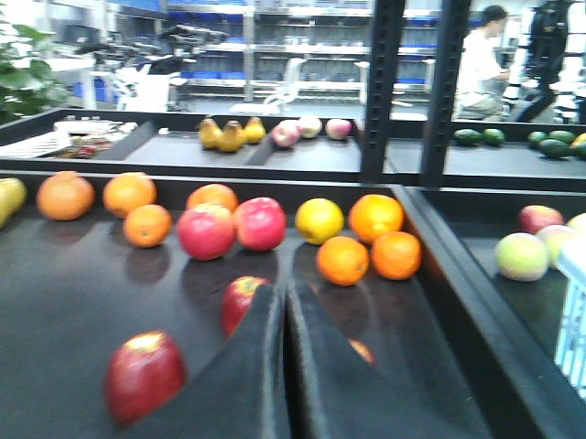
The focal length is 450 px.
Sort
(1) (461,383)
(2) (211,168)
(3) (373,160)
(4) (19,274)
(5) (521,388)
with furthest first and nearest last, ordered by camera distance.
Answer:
(2) (211,168) → (3) (373,160) → (4) (19,274) → (1) (461,383) → (5) (521,388)

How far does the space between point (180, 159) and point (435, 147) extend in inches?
29.35

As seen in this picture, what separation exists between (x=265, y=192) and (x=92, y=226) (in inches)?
13.62

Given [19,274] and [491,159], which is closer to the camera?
[19,274]

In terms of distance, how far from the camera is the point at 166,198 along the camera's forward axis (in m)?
0.960

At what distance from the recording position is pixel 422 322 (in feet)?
1.975

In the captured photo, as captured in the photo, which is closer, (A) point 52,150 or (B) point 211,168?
(B) point 211,168

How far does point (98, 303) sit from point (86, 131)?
1.057m

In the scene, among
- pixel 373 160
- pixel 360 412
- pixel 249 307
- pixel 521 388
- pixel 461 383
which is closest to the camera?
pixel 360 412

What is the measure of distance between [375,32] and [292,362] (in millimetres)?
846

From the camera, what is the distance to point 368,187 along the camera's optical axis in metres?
0.940

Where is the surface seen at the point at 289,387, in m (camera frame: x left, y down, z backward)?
(-0.001, 0.036, -0.087)

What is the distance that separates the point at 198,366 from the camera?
504mm

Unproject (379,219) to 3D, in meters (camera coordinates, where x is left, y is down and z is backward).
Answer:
(-0.166, 0.035, -0.786)

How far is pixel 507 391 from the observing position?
41.0cm

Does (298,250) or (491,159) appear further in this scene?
(491,159)

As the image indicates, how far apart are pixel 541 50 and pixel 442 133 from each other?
199.1cm

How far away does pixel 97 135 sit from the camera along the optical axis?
1.466 metres

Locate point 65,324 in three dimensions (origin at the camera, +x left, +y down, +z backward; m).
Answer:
(0.275, 0.157, -0.575)

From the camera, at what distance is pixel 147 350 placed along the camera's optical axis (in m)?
0.410

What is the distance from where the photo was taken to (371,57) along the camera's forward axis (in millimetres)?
874

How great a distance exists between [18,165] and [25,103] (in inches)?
64.13

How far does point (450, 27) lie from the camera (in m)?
0.815
